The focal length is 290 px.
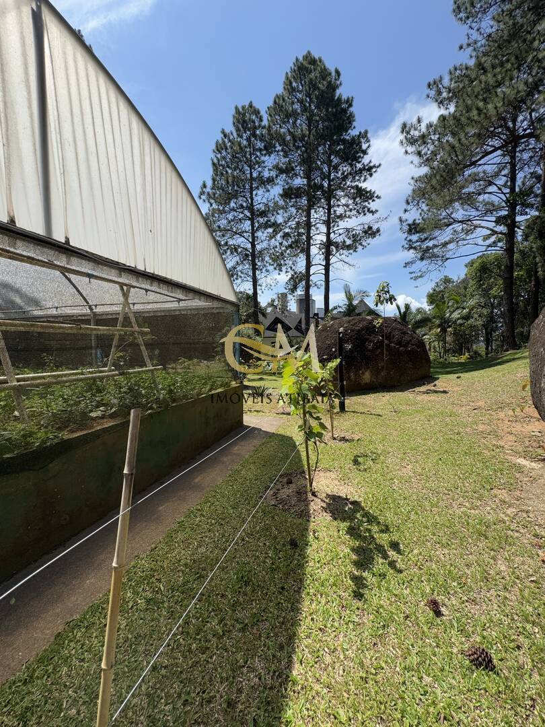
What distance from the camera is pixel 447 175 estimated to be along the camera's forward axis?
33.1ft

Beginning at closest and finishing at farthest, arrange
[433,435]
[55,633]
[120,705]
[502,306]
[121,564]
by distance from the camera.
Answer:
1. [121,564]
2. [120,705]
3. [55,633]
4. [433,435]
5. [502,306]

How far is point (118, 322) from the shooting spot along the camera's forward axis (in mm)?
3225

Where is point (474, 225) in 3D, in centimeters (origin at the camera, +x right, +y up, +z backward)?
(849, 578, -1212)

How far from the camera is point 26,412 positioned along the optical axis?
2182 mm

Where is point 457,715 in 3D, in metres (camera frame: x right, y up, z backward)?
(0.75, -1.43, -1.17)

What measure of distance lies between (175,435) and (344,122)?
15213 mm

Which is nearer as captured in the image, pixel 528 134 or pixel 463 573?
pixel 463 573

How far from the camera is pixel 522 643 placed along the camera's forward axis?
56.9 inches

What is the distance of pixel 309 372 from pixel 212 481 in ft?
5.87

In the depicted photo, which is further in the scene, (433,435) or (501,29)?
(501,29)

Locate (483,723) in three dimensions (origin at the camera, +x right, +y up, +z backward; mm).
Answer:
(833, -1423, -1140)

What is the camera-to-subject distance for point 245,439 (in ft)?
15.6

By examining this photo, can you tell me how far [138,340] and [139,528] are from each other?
1.91 metres

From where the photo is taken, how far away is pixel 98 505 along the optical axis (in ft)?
8.20

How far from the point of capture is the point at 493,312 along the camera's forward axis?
2067 centimetres

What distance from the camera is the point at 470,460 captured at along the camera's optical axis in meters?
3.41

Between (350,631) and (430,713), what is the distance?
0.41 m

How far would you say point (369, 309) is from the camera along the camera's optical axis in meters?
18.5

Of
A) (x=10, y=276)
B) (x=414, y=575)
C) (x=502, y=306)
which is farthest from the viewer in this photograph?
(x=502, y=306)

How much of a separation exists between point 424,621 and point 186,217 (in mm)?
4628

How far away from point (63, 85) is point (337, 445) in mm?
4473

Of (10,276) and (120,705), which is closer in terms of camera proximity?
(120,705)
